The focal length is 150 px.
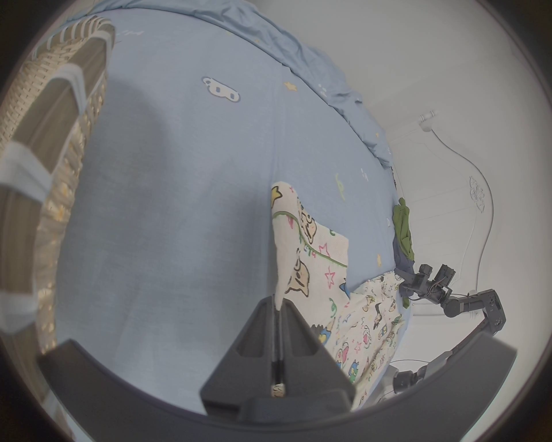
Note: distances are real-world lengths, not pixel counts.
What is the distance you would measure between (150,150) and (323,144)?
0.884ft

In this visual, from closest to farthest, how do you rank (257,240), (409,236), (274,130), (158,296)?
(158,296) < (257,240) < (274,130) < (409,236)

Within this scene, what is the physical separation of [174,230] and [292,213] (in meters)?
0.08

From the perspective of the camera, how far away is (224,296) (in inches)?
3.87

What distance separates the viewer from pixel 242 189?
128mm

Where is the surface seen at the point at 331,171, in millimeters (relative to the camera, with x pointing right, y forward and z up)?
(99, 249, 90)

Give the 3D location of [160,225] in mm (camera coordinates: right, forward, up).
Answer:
(-74, 82, -2)

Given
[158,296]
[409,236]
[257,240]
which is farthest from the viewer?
[409,236]

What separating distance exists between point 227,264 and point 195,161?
0.08 m

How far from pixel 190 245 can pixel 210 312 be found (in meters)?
0.05

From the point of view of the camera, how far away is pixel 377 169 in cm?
56.6

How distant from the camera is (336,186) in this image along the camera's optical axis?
0.25 meters

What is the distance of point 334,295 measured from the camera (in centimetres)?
16.1

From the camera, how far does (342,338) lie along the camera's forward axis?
17.1 cm

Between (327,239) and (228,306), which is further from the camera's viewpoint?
(327,239)

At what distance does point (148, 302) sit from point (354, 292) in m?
0.26

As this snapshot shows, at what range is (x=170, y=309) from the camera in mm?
74

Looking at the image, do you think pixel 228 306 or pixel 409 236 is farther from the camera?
pixel 409 236

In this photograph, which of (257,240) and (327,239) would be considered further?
(327,239)

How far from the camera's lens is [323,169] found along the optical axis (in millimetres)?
230

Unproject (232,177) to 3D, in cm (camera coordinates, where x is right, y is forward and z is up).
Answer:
(-3.7, 12.4, 3.8)

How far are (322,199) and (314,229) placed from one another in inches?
2.54

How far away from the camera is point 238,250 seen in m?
0.11
